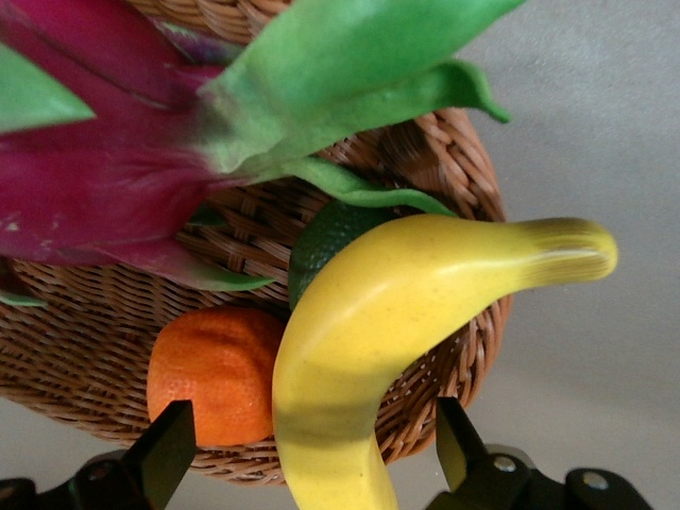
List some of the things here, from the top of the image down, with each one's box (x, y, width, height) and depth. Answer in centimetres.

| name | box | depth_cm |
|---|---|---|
| brown wicker basket | [0, 0, 511, 484] | 23.8 |
| pink dragon fruit | [0, 0, 521, 303] | 11.9 |
| yellow banana | [273, 215, 344, 295] | 10.7 |

